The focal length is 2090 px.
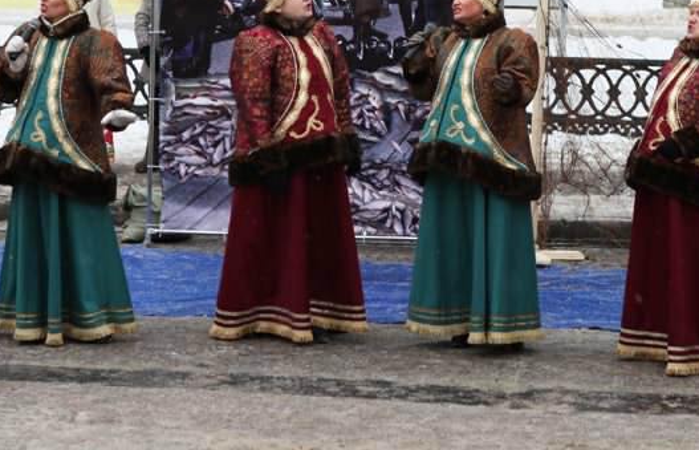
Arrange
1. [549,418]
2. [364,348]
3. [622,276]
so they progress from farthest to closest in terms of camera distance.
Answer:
[622,276] > [364,348] > [549,418]

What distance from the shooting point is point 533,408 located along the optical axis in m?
7.56

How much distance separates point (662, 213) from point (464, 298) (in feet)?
3.03

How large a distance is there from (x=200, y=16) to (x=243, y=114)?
216 centimetres

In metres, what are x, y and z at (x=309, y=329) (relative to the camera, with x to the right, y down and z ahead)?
(-0.16, 0.43, 8.69)

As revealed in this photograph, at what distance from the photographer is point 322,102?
8.65m

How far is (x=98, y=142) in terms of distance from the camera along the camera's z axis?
8.62 m

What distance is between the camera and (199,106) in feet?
35.3

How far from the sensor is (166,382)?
7932 mm

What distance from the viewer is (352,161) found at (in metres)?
8.73

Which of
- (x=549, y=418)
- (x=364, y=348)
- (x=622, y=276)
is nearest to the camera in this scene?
(x=549, y=418)

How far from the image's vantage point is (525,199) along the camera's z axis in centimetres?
838

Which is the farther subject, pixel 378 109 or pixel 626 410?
pixel 378 109

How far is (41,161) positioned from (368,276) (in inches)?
96.3

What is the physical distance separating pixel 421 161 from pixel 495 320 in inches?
28.1

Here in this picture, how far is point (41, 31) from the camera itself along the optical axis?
8.62 m

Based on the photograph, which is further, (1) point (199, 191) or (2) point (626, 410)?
(1) point (199, 191)

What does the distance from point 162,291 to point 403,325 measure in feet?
4.46

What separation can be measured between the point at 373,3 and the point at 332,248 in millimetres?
2145

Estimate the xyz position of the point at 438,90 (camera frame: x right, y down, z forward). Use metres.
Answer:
(0.36, -0.55, 8.55)

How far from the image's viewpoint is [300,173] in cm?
867

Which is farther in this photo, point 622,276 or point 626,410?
point 622,276

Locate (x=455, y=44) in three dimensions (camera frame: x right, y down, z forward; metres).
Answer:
(0.43, -0.74, 8.52)
